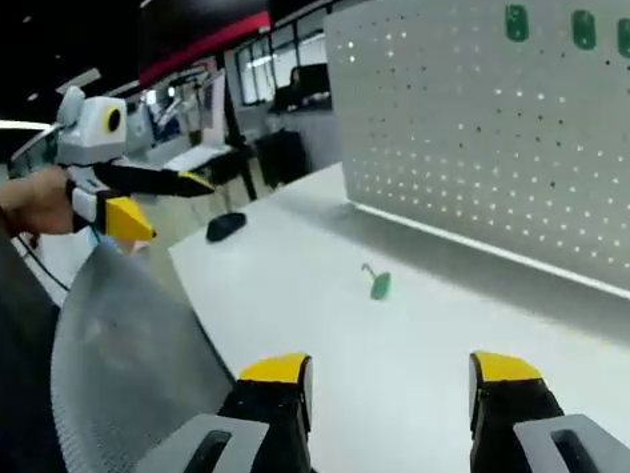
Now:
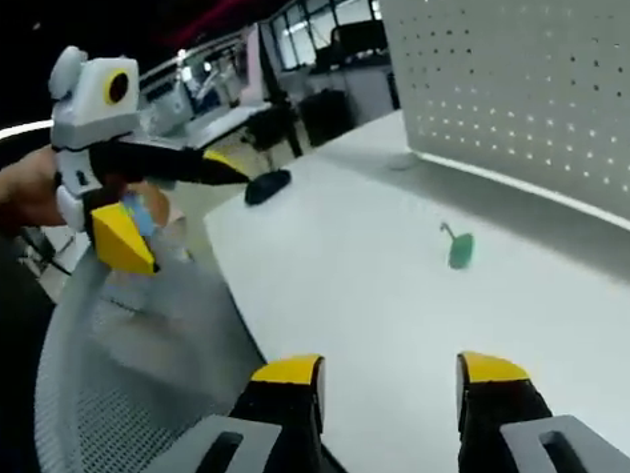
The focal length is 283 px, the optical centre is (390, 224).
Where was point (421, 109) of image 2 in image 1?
[357, 167]
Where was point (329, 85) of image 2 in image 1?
[286, 125]
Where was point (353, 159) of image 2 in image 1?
[300, 206]
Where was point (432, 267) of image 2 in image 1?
[358, 301]
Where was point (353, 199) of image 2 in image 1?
[298, 243]
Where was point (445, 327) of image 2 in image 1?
[365, 344]
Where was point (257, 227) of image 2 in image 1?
[217, 261]
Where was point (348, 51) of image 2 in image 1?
[305, 92]
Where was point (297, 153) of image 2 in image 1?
[251, 194]
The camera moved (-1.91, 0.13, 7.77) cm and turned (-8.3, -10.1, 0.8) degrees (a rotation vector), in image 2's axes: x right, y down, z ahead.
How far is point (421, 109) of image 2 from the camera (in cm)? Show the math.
Same point in image 1: (357, 167)
Lens distortion: too large to triangulate
Estimated depth ~ 40.6 cm
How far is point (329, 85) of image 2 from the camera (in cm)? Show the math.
Same point in image 1: (286, 125)
Lens distortion: too large to triangulate
Estimated depth ~ 254.8 cm
